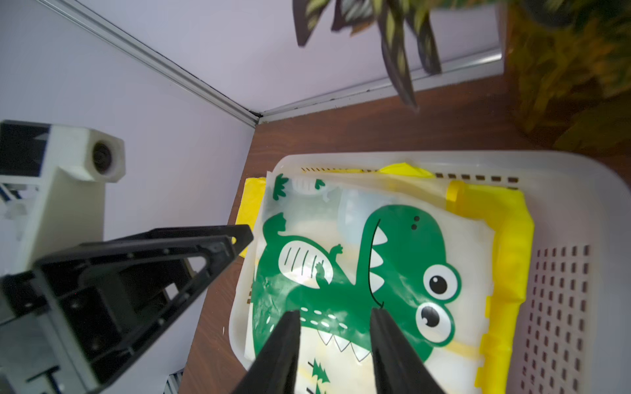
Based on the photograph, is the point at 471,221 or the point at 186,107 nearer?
the point at 471,221

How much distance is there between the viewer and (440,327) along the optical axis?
6.13 inches

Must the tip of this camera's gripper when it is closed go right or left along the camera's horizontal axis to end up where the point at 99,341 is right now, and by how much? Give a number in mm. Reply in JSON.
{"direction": "left", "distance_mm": 118}

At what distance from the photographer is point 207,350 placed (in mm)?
511

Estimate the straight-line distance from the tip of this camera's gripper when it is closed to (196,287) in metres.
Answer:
0.09

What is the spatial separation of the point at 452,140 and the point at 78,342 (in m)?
0.37

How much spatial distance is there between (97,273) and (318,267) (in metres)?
0.16

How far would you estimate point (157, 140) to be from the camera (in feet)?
1.84

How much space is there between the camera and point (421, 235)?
179mm

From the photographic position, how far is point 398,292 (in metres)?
0.18

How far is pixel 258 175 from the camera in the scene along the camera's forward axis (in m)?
0.58

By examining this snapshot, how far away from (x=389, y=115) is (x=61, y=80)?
637 millimetres

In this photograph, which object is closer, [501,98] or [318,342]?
[318,342]

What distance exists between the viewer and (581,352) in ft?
0.42

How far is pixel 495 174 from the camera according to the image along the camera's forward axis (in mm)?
160

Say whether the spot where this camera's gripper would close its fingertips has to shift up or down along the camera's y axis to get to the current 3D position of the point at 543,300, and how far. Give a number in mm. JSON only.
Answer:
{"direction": "down", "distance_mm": 25}

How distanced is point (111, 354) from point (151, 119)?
1.943 feet

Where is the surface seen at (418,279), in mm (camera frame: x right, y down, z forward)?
(75, 58, 170)

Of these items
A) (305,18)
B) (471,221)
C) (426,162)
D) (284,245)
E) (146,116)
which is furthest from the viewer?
(146,116)

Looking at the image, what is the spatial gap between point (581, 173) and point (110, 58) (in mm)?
747

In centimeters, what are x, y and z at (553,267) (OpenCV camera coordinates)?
(17.7, 5.0, 16.8)

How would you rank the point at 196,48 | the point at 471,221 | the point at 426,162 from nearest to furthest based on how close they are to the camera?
the point at 471,221 → the point at 426,162 → the point at 196,48

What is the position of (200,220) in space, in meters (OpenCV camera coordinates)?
(-0.356, 0.064, 0.653)

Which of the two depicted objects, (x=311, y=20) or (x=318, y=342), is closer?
(x=311, y=20)

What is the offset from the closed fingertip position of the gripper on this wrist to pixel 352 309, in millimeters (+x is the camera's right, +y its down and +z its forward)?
(23, 42, 102)

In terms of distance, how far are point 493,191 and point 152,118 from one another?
2.267ft

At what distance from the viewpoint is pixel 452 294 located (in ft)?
0.52
